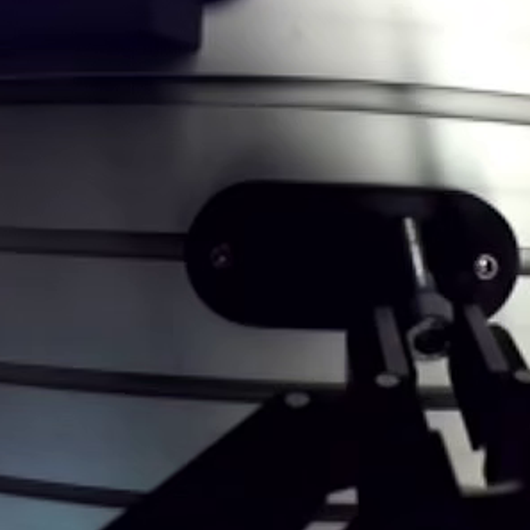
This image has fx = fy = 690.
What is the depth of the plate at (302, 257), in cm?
21.4
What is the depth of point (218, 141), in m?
0.21
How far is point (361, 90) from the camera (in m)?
0.21
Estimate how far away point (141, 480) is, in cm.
24.2
